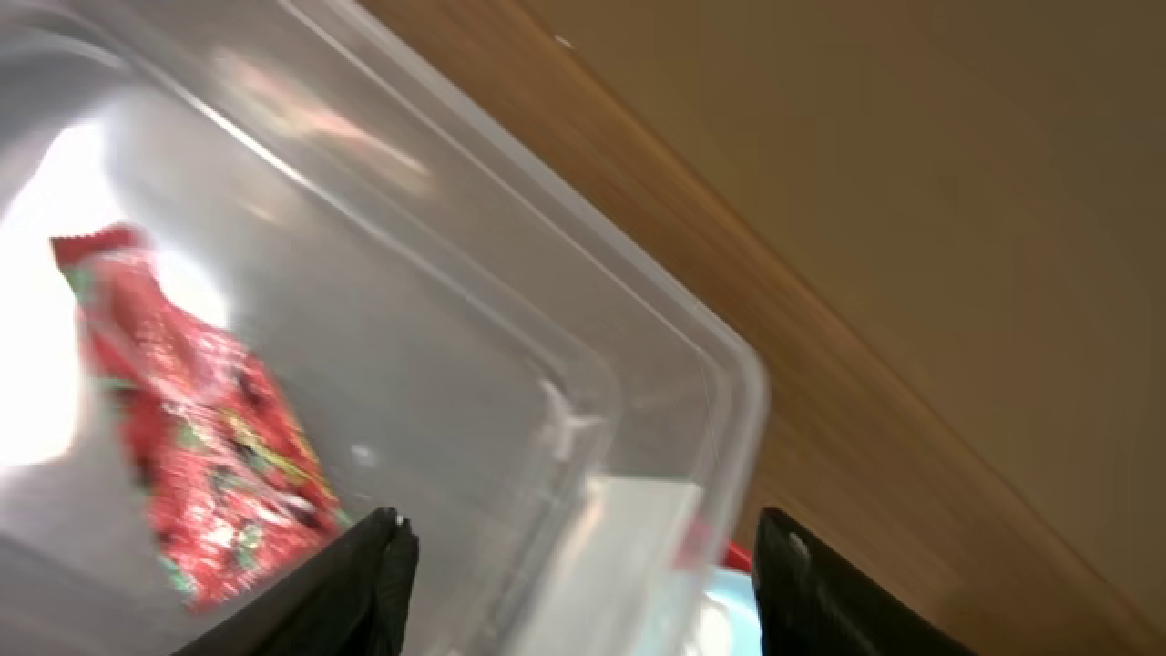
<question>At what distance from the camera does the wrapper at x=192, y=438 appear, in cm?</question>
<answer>approx. 21.2 cm</answer>
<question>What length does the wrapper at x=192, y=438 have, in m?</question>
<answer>approx. 0.142 m</answer>
